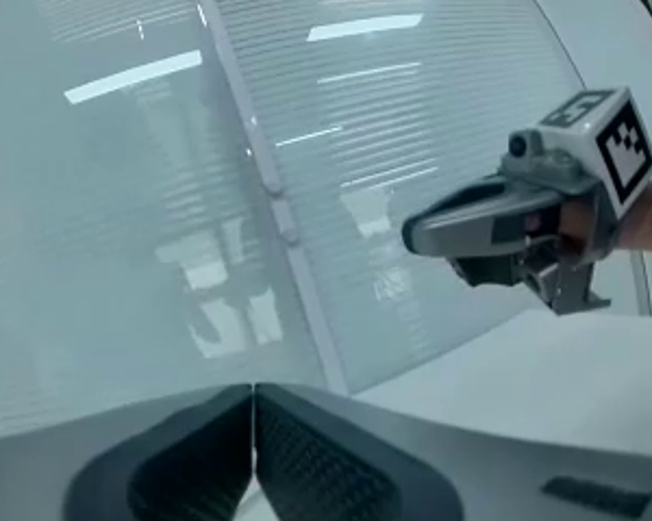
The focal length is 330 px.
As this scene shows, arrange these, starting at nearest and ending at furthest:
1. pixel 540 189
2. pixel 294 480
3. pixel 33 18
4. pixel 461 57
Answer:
pixel 294 480 < pixel 540 189 < pixel 33 18 < pixel 461 57

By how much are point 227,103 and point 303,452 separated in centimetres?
57.8

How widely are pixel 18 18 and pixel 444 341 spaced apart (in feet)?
3.65

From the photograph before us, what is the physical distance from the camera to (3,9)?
14.68 inches

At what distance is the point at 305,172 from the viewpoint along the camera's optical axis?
22.24 inches

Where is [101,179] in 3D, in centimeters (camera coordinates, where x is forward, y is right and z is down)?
(46.1, -37.9, -13.7)

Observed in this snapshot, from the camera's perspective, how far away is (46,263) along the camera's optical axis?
43.1 centimetres

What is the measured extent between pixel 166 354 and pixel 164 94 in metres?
0.47

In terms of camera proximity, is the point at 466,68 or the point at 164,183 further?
the point at 466,68

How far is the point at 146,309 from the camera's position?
48.7cm

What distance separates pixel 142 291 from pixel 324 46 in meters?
0.58

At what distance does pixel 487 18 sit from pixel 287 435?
1018 mm

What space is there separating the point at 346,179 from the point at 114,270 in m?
0.44

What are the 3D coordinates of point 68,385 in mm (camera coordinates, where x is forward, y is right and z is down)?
(440, -427, 231)

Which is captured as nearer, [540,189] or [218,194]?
[540,189]

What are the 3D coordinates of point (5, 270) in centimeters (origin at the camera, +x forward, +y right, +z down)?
(40.5, -55.2, 3.2)

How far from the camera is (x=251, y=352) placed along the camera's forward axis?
53.6 cm

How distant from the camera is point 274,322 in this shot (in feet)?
1.80

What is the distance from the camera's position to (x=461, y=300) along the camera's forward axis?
25.31 inches

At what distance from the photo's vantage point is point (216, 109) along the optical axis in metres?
0.52

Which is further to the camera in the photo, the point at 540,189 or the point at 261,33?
the point at 261,33

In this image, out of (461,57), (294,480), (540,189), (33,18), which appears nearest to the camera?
(294,480)

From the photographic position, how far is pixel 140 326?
1.584 feet
